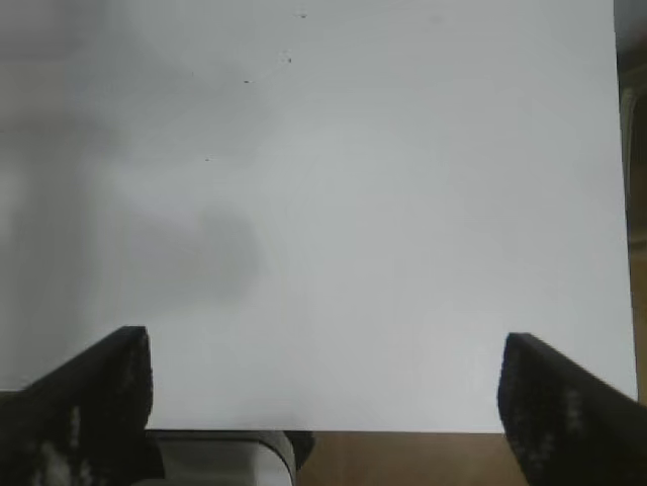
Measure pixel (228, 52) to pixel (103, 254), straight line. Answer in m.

~0.171 m

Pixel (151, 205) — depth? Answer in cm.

Around 37.1 cm.

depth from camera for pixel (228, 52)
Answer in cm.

Maybe 38.2 cm.

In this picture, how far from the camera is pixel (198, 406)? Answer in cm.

About 35.5 cm.

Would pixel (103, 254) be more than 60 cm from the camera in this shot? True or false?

False

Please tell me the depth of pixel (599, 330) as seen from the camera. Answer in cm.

About 36.3 cm from the camera.

